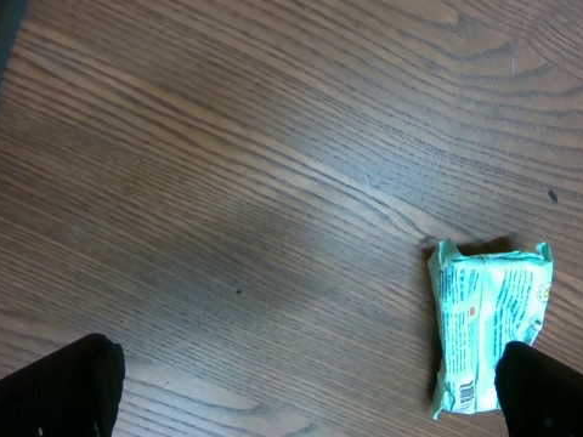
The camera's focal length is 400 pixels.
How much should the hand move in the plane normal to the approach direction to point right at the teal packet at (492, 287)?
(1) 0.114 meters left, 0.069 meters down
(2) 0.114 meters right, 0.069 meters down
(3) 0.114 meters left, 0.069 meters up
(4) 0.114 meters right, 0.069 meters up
(2) 0.114 meters right, 0.069 meters down

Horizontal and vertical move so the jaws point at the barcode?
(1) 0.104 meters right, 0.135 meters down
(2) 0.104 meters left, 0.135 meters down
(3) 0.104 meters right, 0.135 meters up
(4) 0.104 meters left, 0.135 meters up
(1) 0.104 meters right, 0.135 meters down

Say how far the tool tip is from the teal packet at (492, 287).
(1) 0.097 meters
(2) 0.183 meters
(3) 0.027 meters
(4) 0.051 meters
(2) 0.183 meters

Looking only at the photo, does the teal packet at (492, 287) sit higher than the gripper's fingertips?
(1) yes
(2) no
(1) yes

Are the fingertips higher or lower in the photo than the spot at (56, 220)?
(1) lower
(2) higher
(1) lower

